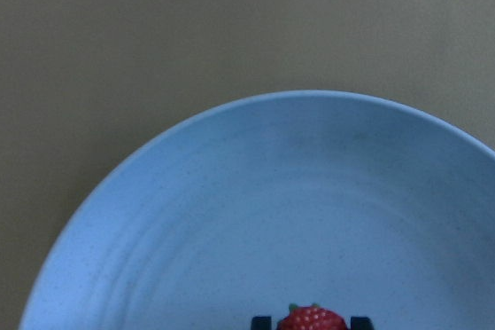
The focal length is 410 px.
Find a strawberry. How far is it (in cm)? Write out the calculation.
Position in the image: (313, 317)
Endpoints: (286, 317), (341, 317)
Size in pixels = 341 - 286 = 55 px
Physical size ~ 2.1 cm
Distance from the camera = focal length * physical size / size in pixels = 410 * 2.1 / 55 = 15.7 cm
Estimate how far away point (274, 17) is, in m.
0.21
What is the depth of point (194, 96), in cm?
19.9
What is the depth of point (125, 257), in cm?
17.1
